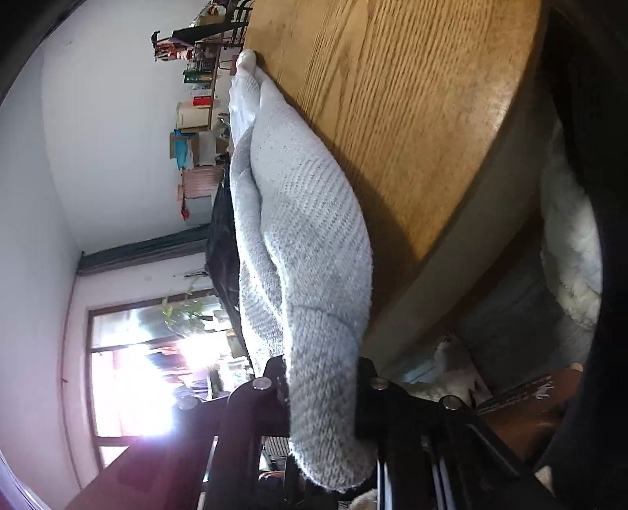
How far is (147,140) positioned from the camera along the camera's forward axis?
194.8 centimetres

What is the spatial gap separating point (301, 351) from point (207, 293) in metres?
3.323

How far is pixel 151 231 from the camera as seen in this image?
286.8 centimetres

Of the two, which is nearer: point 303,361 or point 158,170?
point 303,361

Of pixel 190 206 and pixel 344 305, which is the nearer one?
pixel 344 305

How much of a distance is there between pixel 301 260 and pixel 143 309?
136.81 inches

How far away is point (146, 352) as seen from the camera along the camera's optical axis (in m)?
2.475

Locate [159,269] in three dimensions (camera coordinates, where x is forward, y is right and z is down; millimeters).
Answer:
(2887, -2217, -67)

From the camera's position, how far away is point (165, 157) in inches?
87.26

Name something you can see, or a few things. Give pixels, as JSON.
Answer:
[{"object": "bright window", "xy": [130, 353]}]

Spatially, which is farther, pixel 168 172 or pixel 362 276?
pixel 168 172

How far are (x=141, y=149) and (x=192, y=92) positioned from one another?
94.0cm

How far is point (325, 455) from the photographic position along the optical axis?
0.062 meters

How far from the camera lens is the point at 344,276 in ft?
0.299

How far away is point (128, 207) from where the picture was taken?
2.419 meters

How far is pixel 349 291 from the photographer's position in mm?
90

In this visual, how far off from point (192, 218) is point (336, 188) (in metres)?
3.458

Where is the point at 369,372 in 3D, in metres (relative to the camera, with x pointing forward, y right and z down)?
(0.091, 0.022, 0.040)
